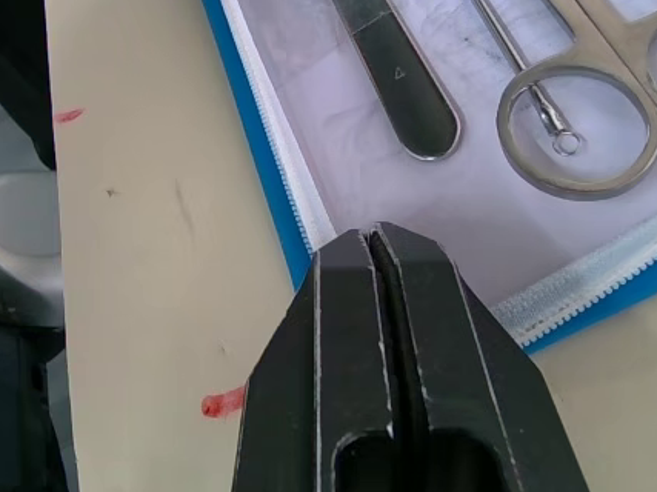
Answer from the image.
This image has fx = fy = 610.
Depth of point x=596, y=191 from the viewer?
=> Its depth is about 9.6 centimeters.
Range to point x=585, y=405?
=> Roughly 8.9 centimeters from the viewpoint.
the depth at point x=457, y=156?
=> Its depth is about 10.8 centimeters.
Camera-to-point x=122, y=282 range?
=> 13.2 centimeters from the camera.
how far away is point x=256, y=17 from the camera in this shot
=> Estimated at 14.4 centimeters.
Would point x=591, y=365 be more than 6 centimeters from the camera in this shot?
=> yes
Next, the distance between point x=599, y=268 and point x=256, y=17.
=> Estimated: 9.8 centimeters.
